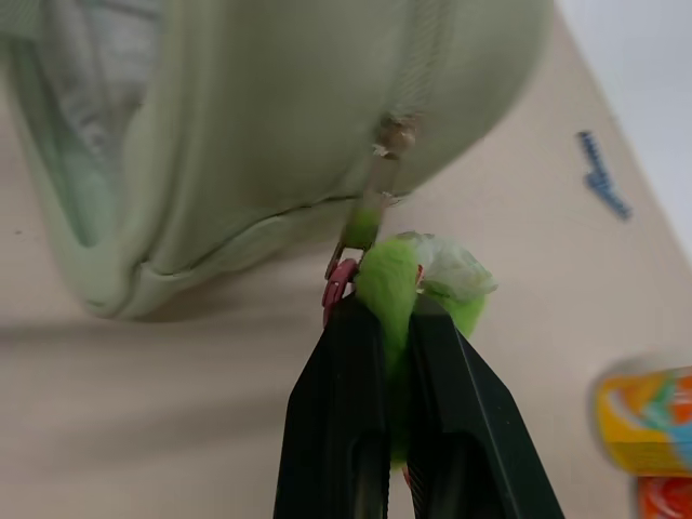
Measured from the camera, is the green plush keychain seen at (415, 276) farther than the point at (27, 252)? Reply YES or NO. NO
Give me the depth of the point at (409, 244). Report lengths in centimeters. 8.3
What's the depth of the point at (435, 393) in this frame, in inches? 2.5
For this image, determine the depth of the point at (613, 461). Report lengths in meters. 0.269
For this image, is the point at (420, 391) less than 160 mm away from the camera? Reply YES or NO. YES
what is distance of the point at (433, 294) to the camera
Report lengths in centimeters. 10.0
